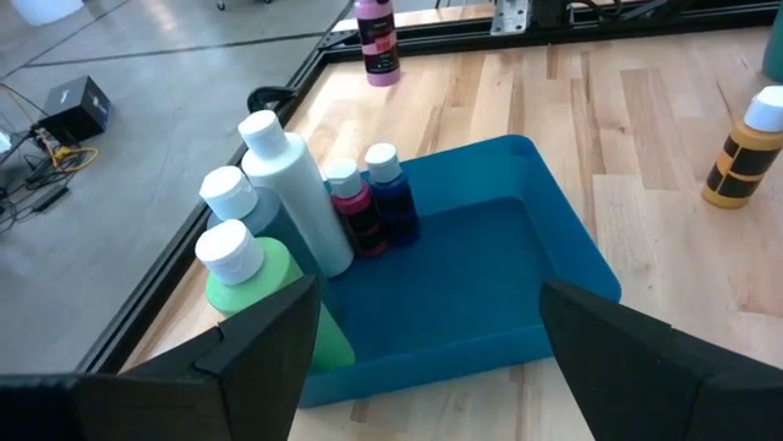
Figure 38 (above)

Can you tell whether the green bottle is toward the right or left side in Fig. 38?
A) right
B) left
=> B
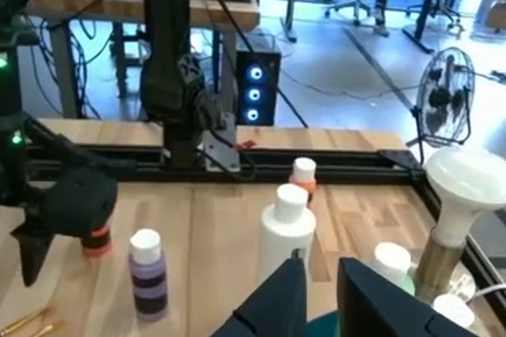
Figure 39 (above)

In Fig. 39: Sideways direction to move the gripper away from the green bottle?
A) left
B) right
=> A
